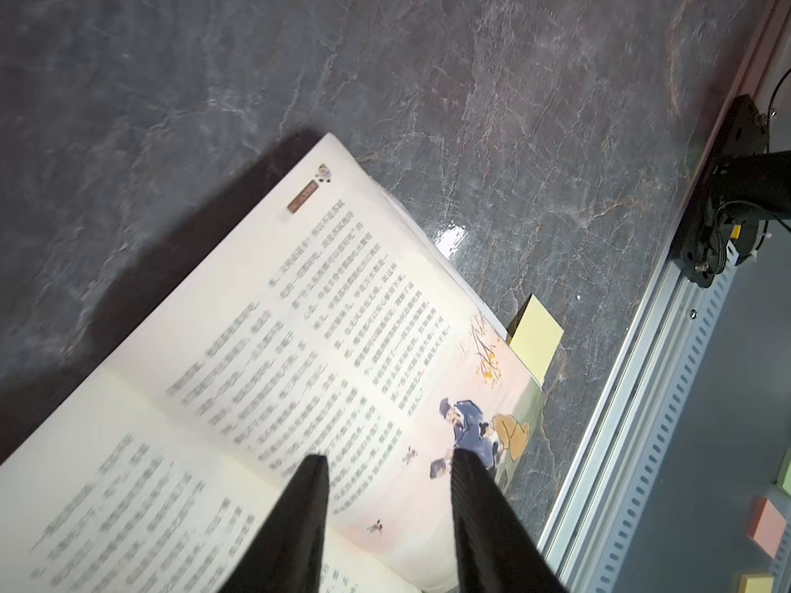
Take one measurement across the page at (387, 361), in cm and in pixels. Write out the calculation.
Actual span: about 16.2 cm
Edge pixels: (269, 482), (460, 287)
Apparent span = sqrt((460 - 269)^2 + (482 - 287)^2) = 273 px
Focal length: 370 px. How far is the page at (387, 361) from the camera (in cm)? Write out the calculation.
Distance from the camera = focal length * actual span / apparent span = 370 * 16.2 / 273 = 22.0 cm
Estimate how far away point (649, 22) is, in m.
0.35
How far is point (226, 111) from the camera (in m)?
0.21
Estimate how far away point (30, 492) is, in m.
0.16
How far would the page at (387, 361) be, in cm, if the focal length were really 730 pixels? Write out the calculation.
Distance from the camera = focal length * actual span / apparent span = 730 * 16.2 / 273 = 43.3 cm
